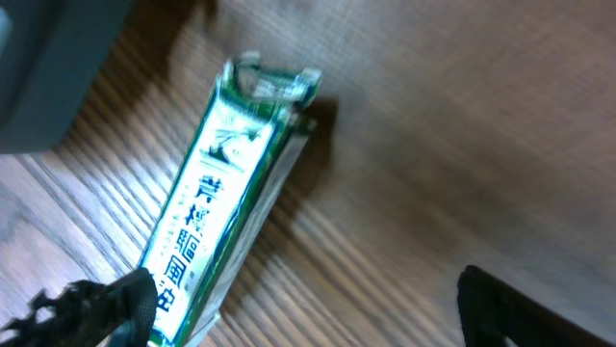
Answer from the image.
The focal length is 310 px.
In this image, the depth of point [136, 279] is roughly 8.3 centimeters.
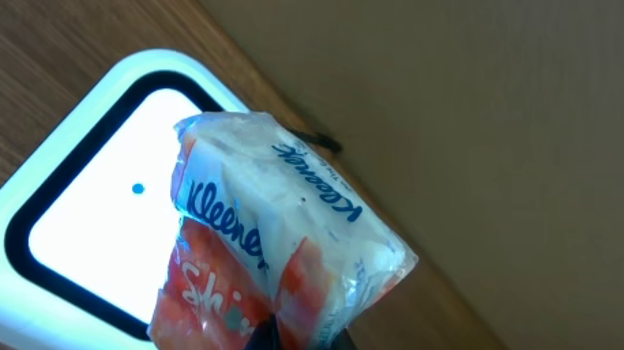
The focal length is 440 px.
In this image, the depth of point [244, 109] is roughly 17.9 centimeters.
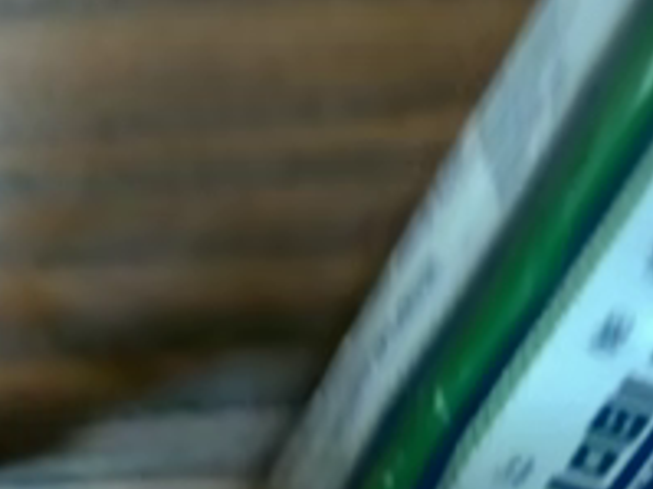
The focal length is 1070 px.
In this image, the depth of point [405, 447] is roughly 6.9 centimeters.
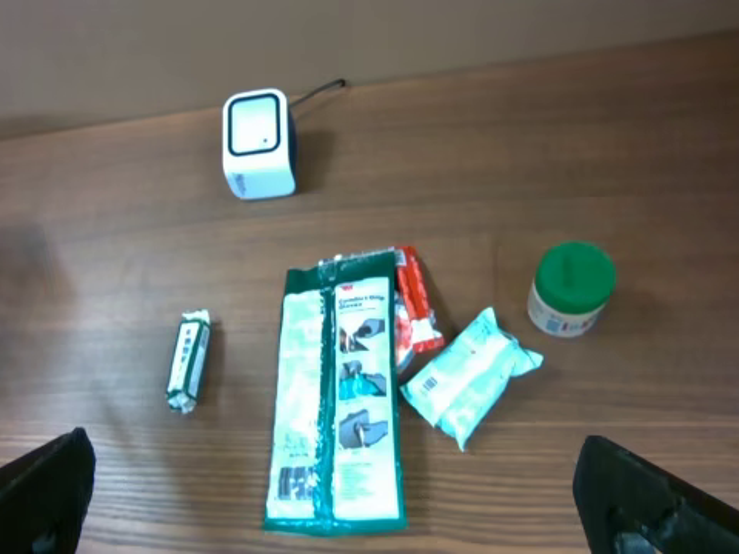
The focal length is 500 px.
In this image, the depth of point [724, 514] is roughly 6.7 centimeters.
